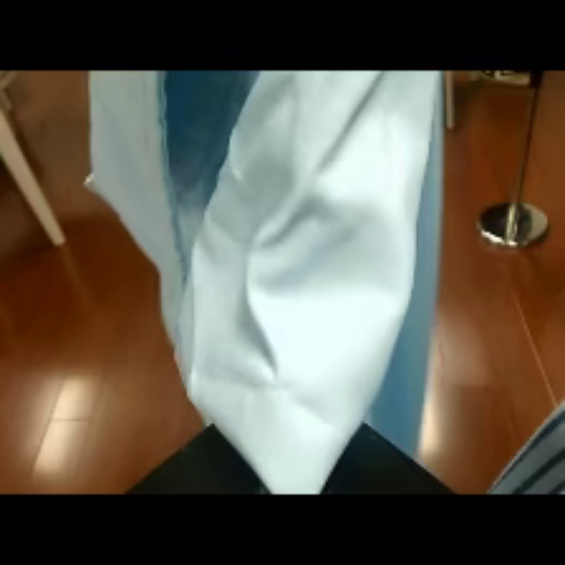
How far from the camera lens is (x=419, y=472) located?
11.3cm

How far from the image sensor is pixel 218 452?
12.0 cm

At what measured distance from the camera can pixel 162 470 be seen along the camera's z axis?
0.367 feet

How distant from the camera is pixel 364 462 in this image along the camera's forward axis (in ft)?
0.381
